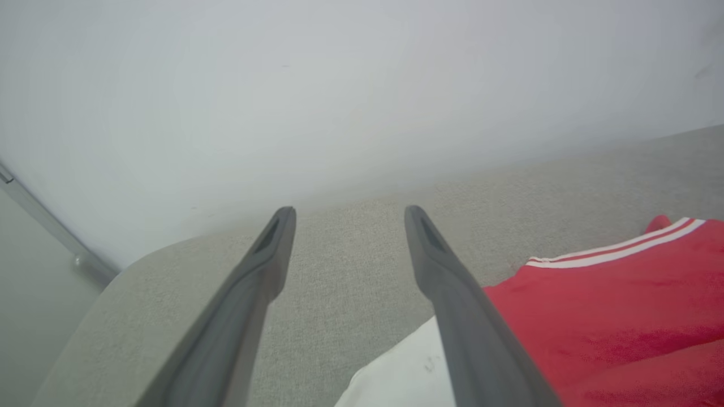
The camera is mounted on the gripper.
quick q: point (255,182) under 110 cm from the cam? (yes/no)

Yes

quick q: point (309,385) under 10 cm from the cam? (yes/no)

No

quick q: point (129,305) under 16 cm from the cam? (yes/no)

No

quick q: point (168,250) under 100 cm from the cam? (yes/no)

Yes

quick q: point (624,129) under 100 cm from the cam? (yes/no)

Yes

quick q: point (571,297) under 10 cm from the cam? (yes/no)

No

